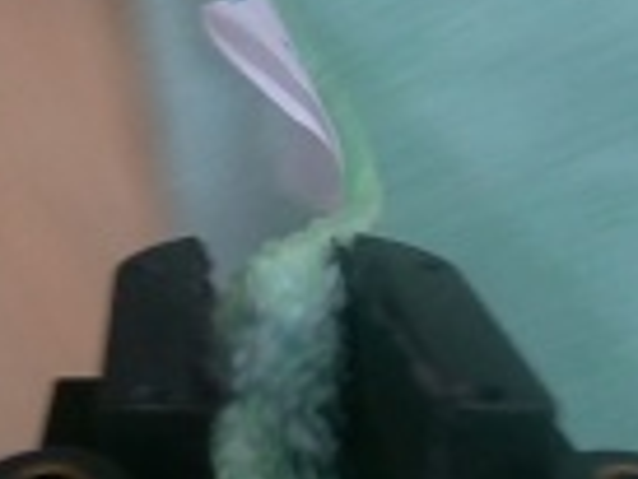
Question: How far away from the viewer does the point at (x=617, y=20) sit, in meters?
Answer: The point at (x=617, y=20) sits about 0.187 meters away.

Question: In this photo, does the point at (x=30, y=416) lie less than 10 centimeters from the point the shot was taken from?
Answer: No.

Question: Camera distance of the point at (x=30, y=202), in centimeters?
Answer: It's 20.4 centimeters away.

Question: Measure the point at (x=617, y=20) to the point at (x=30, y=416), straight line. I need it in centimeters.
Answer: That's roughly 12.6 centimeters.

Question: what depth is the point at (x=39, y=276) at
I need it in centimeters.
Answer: It's 19.5 centimeters away.

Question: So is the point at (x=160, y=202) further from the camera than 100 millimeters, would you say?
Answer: Yes.

